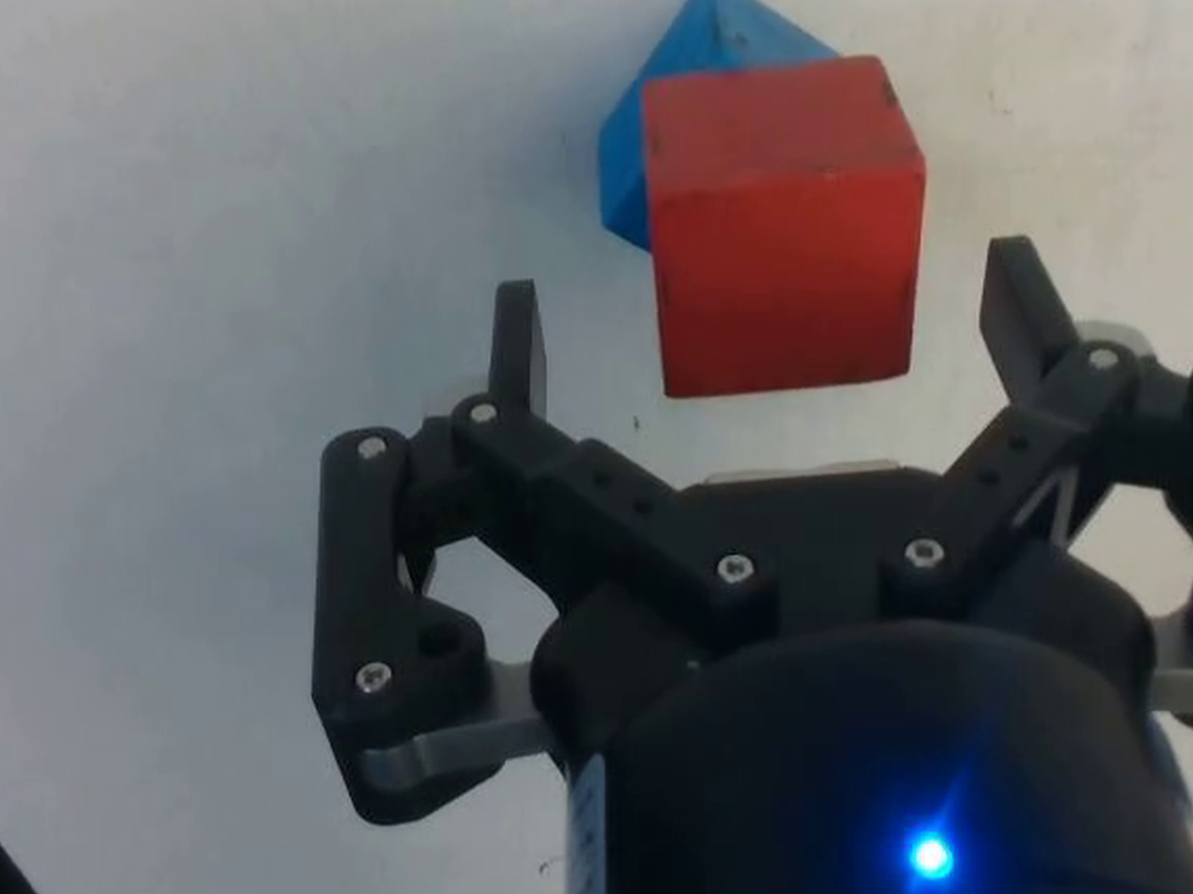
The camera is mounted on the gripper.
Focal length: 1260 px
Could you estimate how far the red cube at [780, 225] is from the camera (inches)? Roughly 8.8 in
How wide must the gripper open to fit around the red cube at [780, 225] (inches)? Roughly 1.9 in
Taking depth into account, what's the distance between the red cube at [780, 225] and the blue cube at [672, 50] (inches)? Roughly 3.5 in
